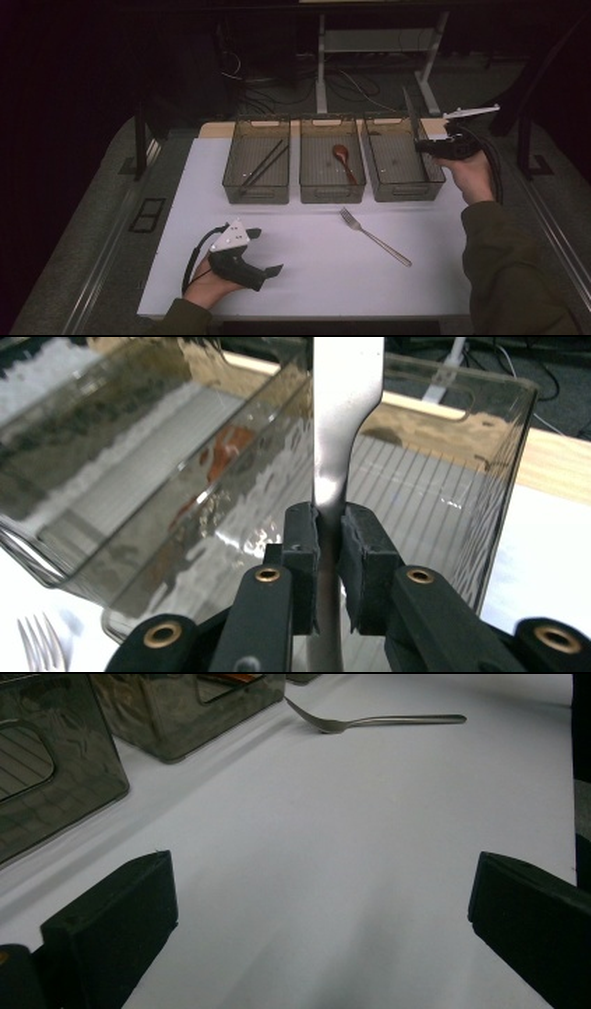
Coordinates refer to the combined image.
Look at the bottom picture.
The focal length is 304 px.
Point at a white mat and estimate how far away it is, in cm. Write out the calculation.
Position in the image: (335, 835)
Edges: (49, 841), (573, 841)
Size in pixels = 573 - 49 = 524 px
True size: about 32.5 cm
Depth = focal length * true size / size in pixels = 304 * 32.5 / 524 = 18.9 cm
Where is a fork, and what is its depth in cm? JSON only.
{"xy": [376, 720], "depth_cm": 28.4}
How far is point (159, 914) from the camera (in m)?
0.08
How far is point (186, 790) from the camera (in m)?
0.20
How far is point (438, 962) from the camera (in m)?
0.14
